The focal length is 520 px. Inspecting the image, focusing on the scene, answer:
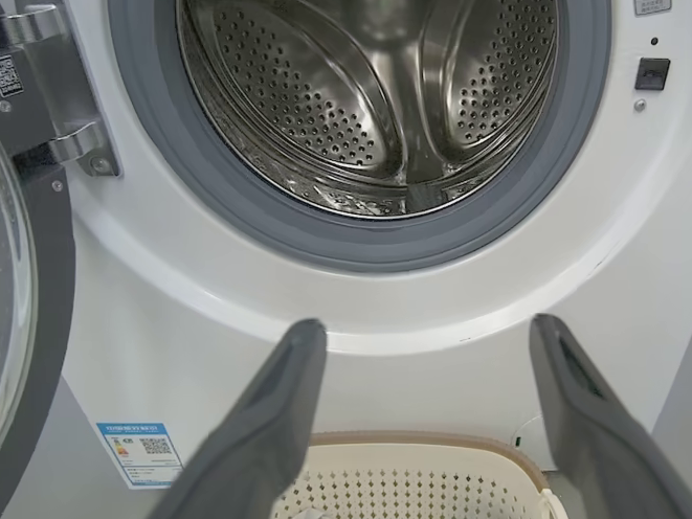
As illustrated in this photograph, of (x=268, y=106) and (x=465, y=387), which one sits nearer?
(x=465, y=387)

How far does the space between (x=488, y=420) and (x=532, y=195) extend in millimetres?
244

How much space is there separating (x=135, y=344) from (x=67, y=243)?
134 millimetres

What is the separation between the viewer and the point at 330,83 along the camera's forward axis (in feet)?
2.198

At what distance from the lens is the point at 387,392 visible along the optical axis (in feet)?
1.595

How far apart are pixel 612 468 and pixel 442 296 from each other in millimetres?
376

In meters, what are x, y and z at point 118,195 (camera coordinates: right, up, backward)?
(-0.161, 0.046, -0.405)

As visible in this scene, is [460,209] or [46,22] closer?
[46,22]

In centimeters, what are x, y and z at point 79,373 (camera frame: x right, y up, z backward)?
(-22.7, -9.9, -49.5)

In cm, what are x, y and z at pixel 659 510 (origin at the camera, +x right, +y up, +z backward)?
(3.9, -3.2, -5.9)

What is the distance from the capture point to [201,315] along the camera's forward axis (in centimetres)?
44.4

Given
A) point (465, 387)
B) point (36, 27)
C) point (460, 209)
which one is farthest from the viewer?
point (465, 387)

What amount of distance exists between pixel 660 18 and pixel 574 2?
0.198 feet

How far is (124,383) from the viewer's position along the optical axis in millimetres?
496

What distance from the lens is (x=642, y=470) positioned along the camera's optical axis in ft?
0.208

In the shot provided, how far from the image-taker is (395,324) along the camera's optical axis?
1.508ft

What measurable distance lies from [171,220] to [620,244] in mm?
346

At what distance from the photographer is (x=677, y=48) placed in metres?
0.307

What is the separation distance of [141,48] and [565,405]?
0.346 meters

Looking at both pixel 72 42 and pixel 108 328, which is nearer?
pixel 72 42

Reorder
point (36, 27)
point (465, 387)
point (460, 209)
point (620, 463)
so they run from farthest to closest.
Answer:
point (465, 387)
point (460, 209)
point (36, 27)
point (620, 463)

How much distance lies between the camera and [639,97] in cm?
32.9

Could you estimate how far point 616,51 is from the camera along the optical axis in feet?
1.036
